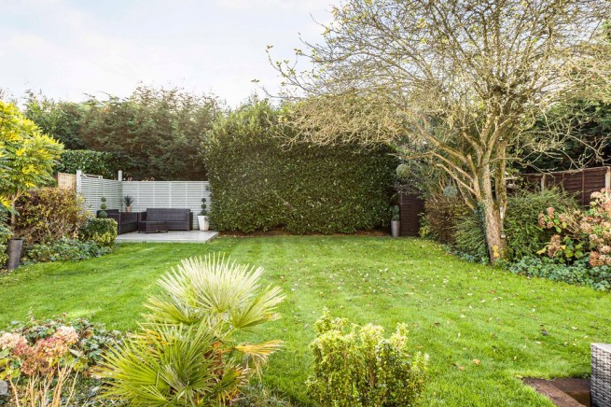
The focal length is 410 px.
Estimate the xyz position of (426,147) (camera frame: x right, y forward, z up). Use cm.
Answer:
(317, 1111, 151)

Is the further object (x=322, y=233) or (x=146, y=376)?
(x=322, y=233)

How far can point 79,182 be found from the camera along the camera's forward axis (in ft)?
34.7

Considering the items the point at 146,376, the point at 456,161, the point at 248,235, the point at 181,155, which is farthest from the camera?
the point at 181,155

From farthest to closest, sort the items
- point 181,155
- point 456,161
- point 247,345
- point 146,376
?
point 181,155
point 456,161
point 247,345
point 146,376

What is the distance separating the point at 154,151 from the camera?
53.4 ft

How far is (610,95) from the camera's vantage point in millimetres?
6619

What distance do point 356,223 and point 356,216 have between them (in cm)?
23

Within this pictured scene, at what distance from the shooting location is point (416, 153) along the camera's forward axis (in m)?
8.40

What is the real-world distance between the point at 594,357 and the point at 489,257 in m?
5.38

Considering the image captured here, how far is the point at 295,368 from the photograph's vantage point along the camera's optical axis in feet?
10.6

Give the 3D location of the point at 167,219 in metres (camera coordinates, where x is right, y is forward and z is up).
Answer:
(-4.53, 12.98, -0.53)

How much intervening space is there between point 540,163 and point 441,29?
17.5 feet

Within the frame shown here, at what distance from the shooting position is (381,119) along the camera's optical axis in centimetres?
808

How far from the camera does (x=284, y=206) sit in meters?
12.5

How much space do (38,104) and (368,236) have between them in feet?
48.7

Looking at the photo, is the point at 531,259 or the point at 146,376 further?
the point at 531,259

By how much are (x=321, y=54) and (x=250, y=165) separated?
5.71 metres

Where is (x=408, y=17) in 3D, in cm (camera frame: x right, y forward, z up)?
(164, 672, 302)

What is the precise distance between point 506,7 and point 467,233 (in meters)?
4.22

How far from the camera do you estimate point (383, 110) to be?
7.93 meters

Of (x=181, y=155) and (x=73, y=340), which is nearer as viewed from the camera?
(x=73, y=340)

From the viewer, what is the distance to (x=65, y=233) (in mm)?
8346
